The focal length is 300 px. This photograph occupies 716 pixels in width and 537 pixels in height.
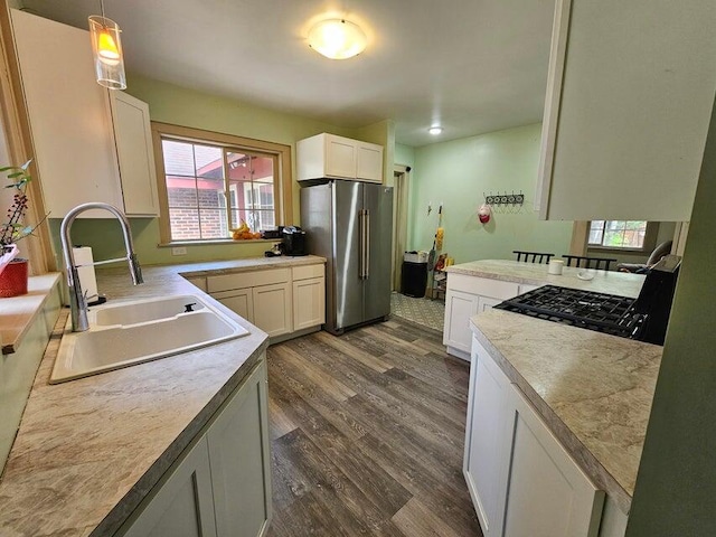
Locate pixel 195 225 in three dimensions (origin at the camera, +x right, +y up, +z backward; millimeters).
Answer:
(-1681, 445, -3082)

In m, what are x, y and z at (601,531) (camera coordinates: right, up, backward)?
(0.50, -0.54, -0.61)

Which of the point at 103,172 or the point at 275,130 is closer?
the point at 103,172

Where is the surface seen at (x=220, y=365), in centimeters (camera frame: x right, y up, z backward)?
(-42, -30, -92)

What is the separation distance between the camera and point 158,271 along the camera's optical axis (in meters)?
2.51

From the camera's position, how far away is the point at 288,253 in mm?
3449

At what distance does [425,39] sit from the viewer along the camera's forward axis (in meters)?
2.02

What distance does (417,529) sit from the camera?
1314mm

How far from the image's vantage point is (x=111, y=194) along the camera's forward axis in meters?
1.93

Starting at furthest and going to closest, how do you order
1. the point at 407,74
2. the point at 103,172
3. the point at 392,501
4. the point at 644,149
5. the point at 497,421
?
the point at 407,74 → the point at 103,172 → the point at 392,501 → the point at 497,421 → the point at 644,149

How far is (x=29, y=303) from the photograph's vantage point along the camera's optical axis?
98 centimetres

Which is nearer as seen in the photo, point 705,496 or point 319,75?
point 705,496

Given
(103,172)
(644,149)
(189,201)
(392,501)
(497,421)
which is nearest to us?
(644,149)

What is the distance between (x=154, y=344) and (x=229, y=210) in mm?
2209

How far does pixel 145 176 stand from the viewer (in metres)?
2.32

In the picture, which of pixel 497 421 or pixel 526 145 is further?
pixel 526 145

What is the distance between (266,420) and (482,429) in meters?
0.87

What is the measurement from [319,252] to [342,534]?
256 centimetres

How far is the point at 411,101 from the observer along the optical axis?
311 centimetres

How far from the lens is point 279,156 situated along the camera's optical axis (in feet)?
11.6

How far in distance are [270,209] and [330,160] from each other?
951 millimetres

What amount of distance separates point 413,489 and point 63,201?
2472 mm

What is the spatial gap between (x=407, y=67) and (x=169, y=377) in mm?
2641
